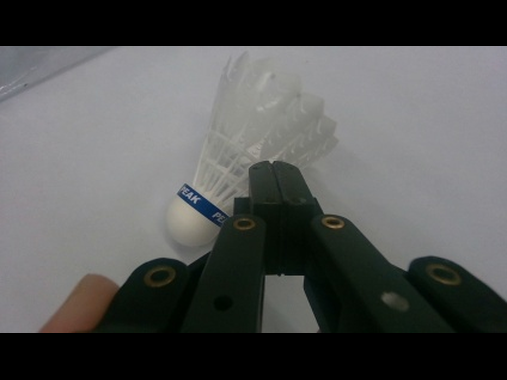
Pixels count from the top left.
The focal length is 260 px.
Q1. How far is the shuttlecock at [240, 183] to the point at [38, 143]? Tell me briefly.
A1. Estimated: 0.129 m.

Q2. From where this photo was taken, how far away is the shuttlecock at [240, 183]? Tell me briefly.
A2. Around 0.118 m.

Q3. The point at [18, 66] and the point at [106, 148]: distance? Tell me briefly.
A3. Looks like 0.104 m.

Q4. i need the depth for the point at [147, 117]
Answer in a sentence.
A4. I'd estimate 0.163 m.

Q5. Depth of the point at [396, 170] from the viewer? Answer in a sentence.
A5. It's 0.148 m away.

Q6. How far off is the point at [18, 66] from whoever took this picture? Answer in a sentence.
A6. I'd say 0.181 m.

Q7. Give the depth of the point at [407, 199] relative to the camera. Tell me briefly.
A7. Roughly 0.140 m from the viewpoint.

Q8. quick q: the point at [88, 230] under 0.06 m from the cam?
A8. Nope.

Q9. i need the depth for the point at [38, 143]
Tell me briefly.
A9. Maybe 0.153 m.

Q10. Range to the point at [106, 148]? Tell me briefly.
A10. Roughly 0.152 m.

